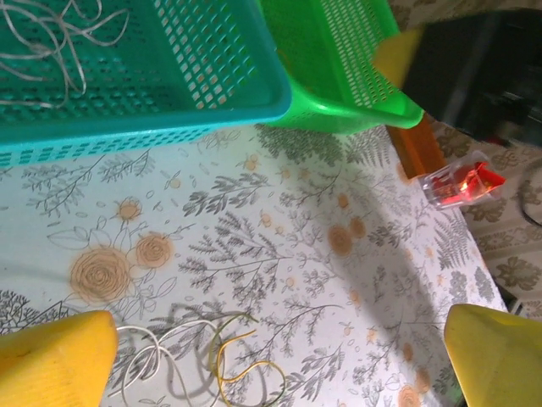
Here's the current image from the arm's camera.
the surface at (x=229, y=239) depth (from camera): 12.2 in
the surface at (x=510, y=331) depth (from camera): 2.9 in
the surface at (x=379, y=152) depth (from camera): 20.4 in
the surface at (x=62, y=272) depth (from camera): 8.9 in
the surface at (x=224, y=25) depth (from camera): 11.2 in
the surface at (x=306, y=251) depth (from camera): 14.2 in
